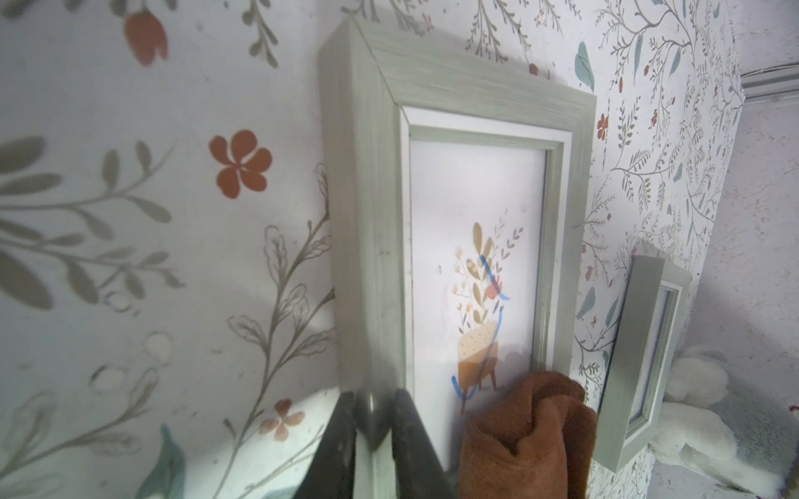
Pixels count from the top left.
(1) how far in front of the tool tip is the cloth at (527,445), along the approach
Answer in inches.
Solution: Roughly 0.5in
(2) how much up/down does the arm need to go, in the gripper's own frame, to face the cloth at (527,445) straight on
Answer in inches.
Solution: 1.8in down
(3) The gripper needs to line up with the cloth at (527,445); what side-to-side move does that take (inches)?
Solution: 2.6in right
